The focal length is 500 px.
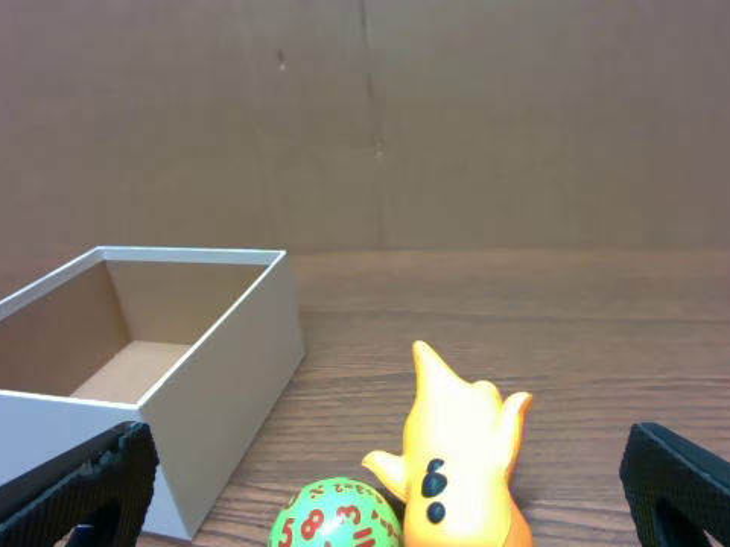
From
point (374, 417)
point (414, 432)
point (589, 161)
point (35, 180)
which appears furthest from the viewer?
point (35, 180)

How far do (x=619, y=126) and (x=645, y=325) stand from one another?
22.9 centimetres

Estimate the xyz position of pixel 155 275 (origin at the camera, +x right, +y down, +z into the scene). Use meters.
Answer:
(-0.188, 0.002, 0.450)

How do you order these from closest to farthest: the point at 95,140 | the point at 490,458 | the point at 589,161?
the point at 490,458, the point at 589,161, the point at 95,140

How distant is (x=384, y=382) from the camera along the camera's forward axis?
0.40m

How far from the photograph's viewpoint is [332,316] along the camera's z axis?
0.51 metres

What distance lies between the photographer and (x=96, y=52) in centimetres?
58.8

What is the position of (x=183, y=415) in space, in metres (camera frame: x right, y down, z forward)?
(-0.100, 0.079, 0.277)

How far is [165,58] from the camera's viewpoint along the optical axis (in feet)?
1.90

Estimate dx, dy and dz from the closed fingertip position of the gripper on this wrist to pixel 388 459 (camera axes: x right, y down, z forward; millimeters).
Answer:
(11, 73, 190)

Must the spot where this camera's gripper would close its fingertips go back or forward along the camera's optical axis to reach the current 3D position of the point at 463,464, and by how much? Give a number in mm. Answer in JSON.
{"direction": "forward", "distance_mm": 149}

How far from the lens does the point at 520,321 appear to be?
0.46m

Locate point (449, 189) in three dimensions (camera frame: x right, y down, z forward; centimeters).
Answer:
(10.2, -10.2, 59.3)

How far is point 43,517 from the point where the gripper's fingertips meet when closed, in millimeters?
54

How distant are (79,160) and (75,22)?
16.9cm

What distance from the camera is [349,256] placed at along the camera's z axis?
25.16 inches

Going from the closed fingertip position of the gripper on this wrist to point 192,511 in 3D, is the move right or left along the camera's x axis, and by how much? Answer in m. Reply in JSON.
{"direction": "left", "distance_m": 0.103}

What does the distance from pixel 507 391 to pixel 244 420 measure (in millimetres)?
197

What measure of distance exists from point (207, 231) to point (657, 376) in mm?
553

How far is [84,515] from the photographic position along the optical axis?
7.7 cm

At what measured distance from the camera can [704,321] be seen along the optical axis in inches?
17.07

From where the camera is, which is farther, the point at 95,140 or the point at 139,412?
the point at 95,140

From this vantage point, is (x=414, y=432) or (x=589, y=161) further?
(x=589, y=161)

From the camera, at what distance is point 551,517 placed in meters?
0.28

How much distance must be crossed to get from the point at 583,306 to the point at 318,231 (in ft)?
1.10

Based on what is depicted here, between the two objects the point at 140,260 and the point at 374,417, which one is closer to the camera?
the point at 374,417

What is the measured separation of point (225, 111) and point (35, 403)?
0.42m
